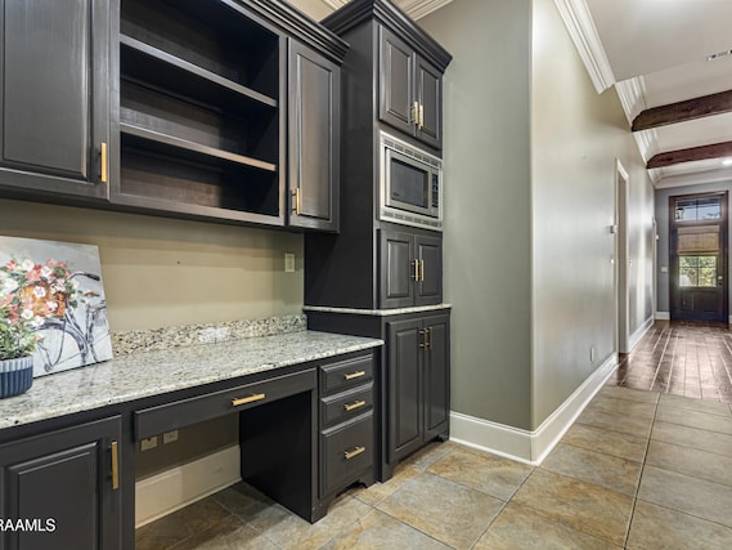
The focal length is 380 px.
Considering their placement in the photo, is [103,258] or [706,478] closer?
[103,258]

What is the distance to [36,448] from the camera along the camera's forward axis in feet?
3.16

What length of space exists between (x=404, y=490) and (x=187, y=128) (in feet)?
7.24

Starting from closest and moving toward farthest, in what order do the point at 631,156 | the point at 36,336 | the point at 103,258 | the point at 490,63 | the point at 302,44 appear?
the point at 36,336, the point at 103,258, the point at 302,44, the point at 490,63, the point at 631,156

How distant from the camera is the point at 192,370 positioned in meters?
1.42

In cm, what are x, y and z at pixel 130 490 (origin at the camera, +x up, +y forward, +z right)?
(-67, 115, -74)

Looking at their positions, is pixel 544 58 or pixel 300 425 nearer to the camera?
pixel 300 425

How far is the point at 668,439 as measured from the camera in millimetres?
2705

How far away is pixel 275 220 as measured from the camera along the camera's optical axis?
1.93m

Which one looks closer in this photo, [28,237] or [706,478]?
[28,237]

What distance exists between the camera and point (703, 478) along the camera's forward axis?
2202 millimetres

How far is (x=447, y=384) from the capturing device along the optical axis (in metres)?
2.62

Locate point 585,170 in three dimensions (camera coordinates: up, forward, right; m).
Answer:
(0.95, 3.50, 2.01)

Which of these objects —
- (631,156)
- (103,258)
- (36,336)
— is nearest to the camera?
(36,336)

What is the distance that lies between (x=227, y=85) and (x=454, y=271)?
5.88 ft

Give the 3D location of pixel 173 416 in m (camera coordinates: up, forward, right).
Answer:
(-0.48, 1.24, -0.65)

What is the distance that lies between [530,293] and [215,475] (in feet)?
6.91

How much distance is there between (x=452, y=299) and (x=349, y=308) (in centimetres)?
83

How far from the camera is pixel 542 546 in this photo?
163 centimetres

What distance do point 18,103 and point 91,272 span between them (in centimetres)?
65

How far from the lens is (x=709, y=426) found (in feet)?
9.59

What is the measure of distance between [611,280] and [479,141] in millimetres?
3023

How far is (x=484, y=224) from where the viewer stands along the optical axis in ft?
8.31
